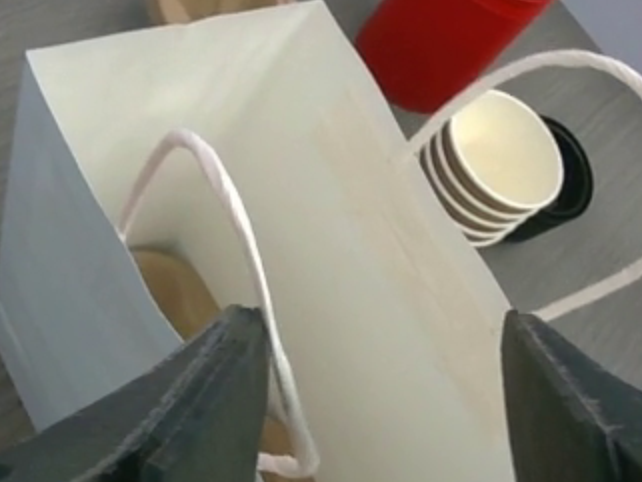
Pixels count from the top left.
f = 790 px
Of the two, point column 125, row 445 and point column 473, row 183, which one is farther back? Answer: Point column 473, row 183, by depth.
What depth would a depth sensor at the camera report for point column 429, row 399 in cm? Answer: 33 cm.
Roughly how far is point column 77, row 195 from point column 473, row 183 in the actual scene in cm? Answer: Just about 28 cm.
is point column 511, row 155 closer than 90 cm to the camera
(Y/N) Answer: Y
